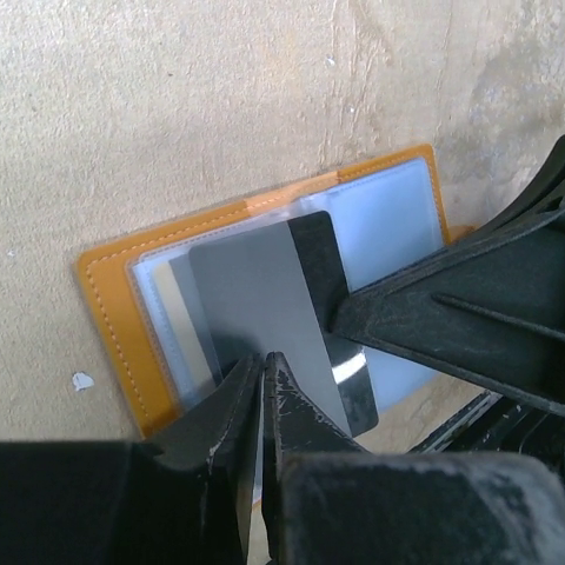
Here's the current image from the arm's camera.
Lateral offset direction of the orange-tan bifold card holder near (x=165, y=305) relative to the TCP: left or right?
Looks like left.
Robot, how far forward along the approach axis is the grey credit card from your fingertips? Answer in inches.
The grey credit card: 0.7 in.
How far ahead of the fingertips is the orange-tan bifold card holder, measured along the gripper's pointing direction? Answer in inches.
Close to 0.4 in.
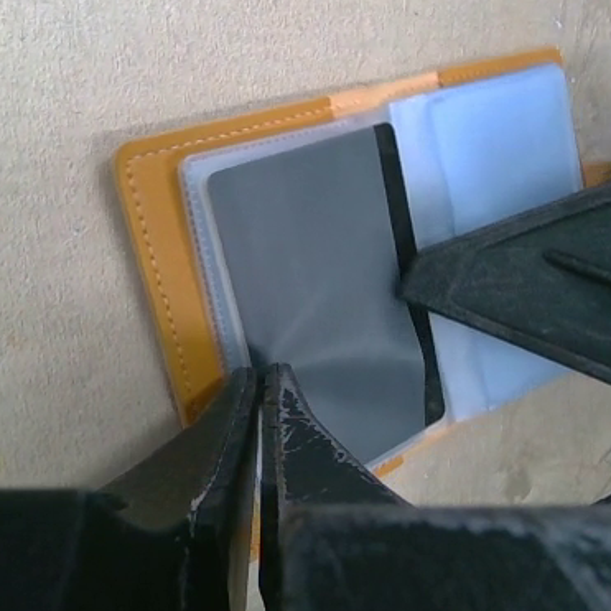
Robot, how far forward along the approach axis is the orange-tan bifold card holder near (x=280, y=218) from your fingertips? Answer in inches.
The orange-tan bifold card holder: 1.2 in.
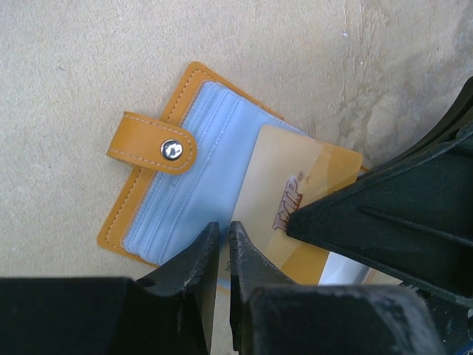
Robot, how far forward along the approach axis is the gold-tan card from your fingertips? Answer in inches.
The gold-tan card: 1.0 in.
